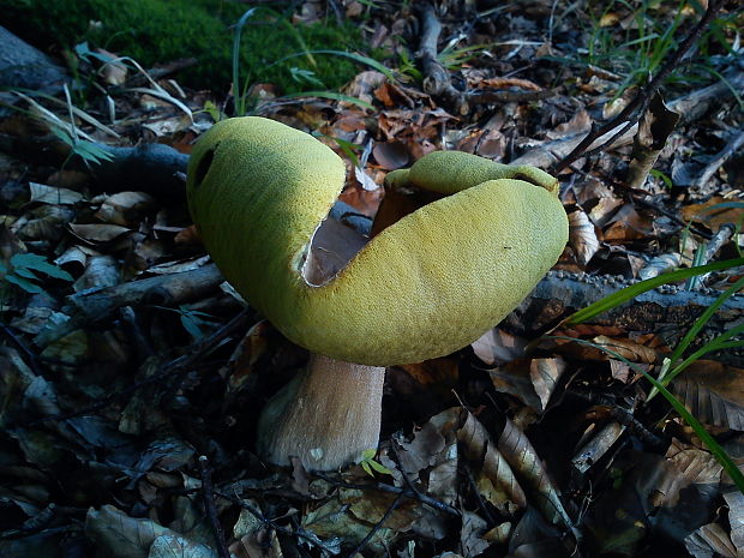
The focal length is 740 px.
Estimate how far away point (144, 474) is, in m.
0.314
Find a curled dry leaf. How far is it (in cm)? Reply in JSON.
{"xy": [533, 473], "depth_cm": 32.8}
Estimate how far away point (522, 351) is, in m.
0.365
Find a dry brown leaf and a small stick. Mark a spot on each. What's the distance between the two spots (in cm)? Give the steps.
Dry brown leaf: pixel (491, 468), depth ≈ 32.8 cm
Small stick: pixel (157, 376), depth ≈ 34.4 cm
Offset across the image ≈ 15.7 cm
Depth offset = 34.4 - 32.8 = 1.6 cm
Straight-line distance = √(offset across the image² + depth offset²) = √(15.7² + 1.6²) = 15.8 cm
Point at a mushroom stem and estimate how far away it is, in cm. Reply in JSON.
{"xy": [324, 415], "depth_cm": 31.8}
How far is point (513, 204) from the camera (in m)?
0.240
